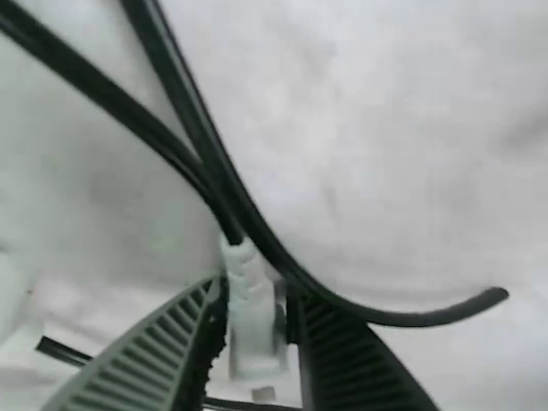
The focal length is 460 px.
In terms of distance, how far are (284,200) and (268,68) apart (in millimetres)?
34

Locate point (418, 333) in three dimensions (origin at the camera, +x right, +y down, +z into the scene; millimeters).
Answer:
(47, 41, 152)

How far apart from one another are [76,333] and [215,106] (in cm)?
9.4

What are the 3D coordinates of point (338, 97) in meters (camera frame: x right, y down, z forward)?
(0.013, -0.022, 0.097)

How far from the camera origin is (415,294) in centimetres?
14.0

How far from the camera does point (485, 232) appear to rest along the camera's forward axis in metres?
0.12

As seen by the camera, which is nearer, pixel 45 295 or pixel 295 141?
pixel 295 141

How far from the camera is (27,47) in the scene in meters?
0.08

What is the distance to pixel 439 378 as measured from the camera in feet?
0.56

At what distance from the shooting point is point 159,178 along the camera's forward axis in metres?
0.11

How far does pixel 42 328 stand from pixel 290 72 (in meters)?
0.11

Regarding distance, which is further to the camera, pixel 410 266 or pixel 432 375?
pixel 432 375

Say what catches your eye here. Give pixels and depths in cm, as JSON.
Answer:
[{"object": "table", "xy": [418, 112], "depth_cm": 10.0}]

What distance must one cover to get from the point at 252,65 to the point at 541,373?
0.16 metres

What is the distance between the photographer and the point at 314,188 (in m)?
0.11

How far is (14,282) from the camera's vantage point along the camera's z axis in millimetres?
125

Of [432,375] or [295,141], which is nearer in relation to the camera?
[295,141]

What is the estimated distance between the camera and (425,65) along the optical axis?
9.3 cm
